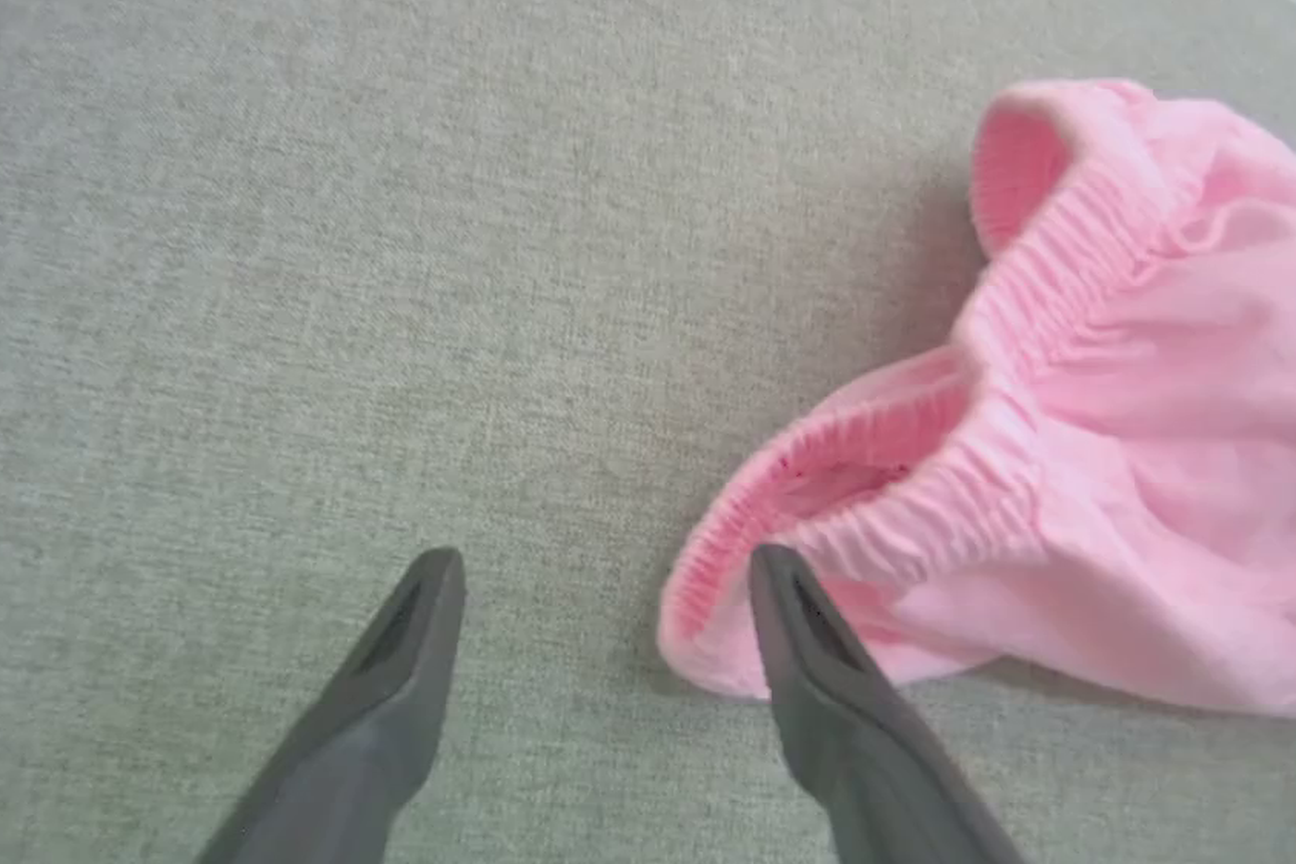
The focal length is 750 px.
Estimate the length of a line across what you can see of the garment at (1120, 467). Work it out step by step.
Physical span ≈ 11.6 cm
Opposite edges: (1111, 686), (1136, 87)
Span in pixels = √((1136 − 1111)² + (686 − 87)²) = 600 px
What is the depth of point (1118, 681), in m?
0.135
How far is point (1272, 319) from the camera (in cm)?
11.8
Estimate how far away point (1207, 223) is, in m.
0.126
